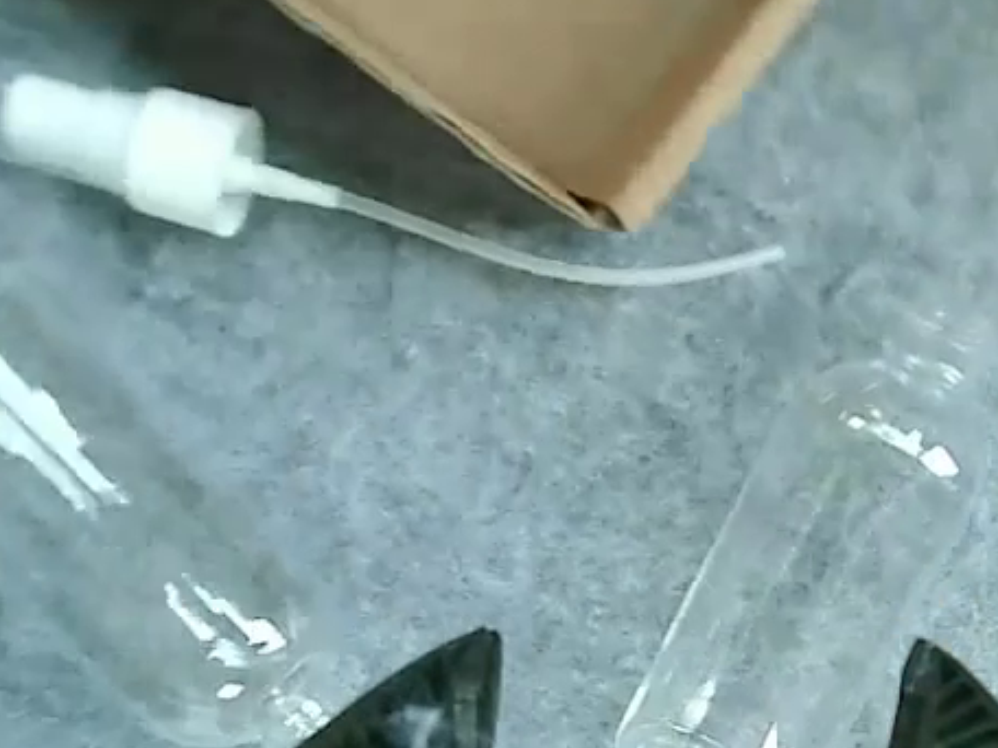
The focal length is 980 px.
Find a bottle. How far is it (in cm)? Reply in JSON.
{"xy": [861, 488], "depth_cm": 21.4}
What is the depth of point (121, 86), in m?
0.18
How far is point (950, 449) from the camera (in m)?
0.21
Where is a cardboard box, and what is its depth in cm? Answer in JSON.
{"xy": [583, 71], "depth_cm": 18.7}
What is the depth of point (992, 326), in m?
0.21
